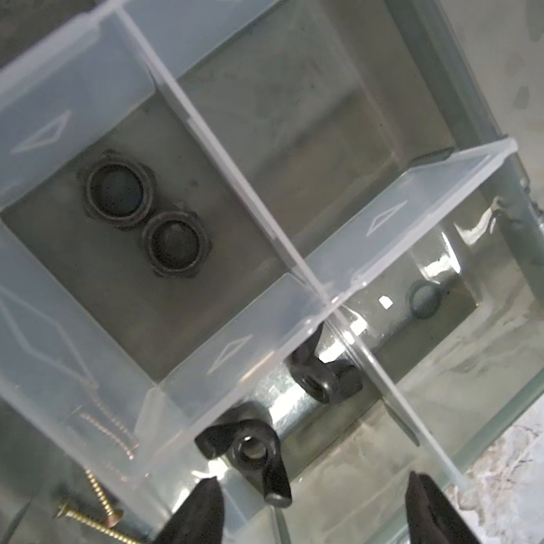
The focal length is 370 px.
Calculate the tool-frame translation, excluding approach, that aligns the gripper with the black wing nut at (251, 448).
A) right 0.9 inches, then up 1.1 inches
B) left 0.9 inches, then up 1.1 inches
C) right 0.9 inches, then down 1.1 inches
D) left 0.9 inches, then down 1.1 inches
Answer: D) left 0.9 inches, then down 1.1 inches
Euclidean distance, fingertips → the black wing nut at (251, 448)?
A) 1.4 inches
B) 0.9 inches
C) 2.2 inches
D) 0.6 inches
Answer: C) 2.2 inches
